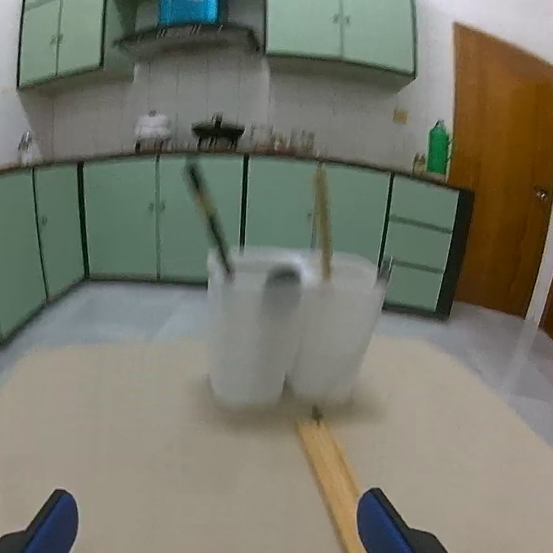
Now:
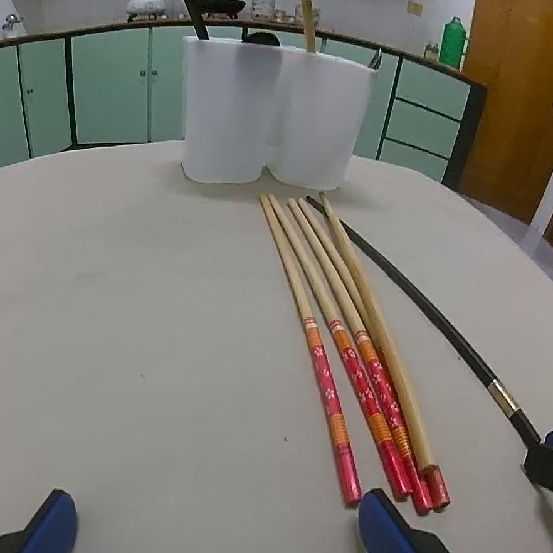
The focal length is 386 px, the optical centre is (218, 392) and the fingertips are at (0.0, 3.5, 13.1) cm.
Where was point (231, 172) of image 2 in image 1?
[256, 395]
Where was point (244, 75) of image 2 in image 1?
[267, 313]
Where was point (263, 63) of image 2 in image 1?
[284, 300]
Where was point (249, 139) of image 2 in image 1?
[271, 365]
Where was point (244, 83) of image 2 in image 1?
[267, 319]
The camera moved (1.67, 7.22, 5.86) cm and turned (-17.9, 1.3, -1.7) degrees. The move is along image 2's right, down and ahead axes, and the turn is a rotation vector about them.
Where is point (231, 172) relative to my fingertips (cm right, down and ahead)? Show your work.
Same point in image 1: (256, 395)
Lens distortion: too large to triangulate
Estimated depth ~ 27.1 cm
Right of the camera ~ 1.1 cm
Down from the camera ~ -17.6 cm
From the fingertips = (right, down, depth) - fingertips = (1.1, -17.6, 27.1) - (0.0, 3.5, 13.1) = (1.1, -21.1, 14.0) cm
Between the fingers? no
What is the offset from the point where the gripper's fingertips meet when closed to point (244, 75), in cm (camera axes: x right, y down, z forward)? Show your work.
Same point in image 1: (267, 313)
Lens distortion: too large to triangulate
Estimated depth ~ 19.8 cm
Right of the camera ~ 1.8 cm
Down from the camera ~ -21.8 cm
From the fingertips = (right, down, depth) - fingertips = (1.8, -21.8, 19.8) - (0.0, 3.5, 13.1) = (1.8, -25.3, 6.7) cm
Between the fingers? no
